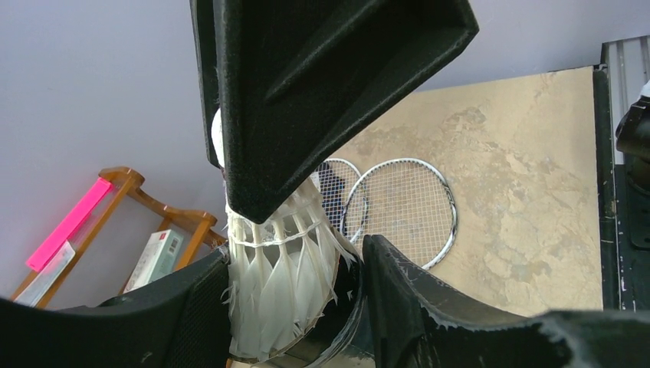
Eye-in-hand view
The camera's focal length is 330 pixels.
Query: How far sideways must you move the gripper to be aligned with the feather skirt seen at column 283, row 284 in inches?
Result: left 0.3 inches
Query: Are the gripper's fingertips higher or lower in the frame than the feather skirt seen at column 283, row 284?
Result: higher
